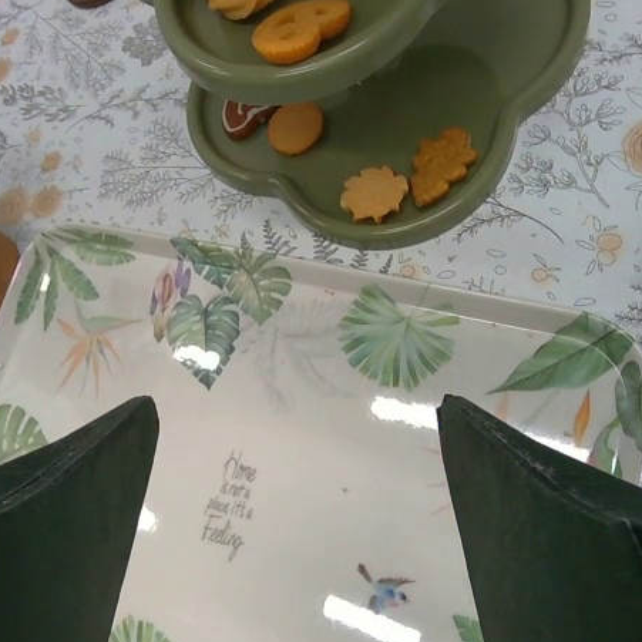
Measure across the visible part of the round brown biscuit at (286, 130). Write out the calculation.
Actual span ≈ 4.1 cm
Edges: (267, 132), (322, 127)
Span in the image = √((322 - 267)² + (132 - 127)²) = 55 px
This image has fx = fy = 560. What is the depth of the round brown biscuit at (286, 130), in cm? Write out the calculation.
Distance from the camera = focal length × actual span / span in the image = 560 × 4.1 / 55 = 41.7 cm
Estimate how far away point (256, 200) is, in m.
0.407
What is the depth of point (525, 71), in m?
0.357
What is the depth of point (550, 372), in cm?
31.1
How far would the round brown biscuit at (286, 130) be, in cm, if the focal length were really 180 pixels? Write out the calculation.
Distance from the camera = focal length × actual span / span in the image = 180 × 4.1 / 55 = 13.4 cm
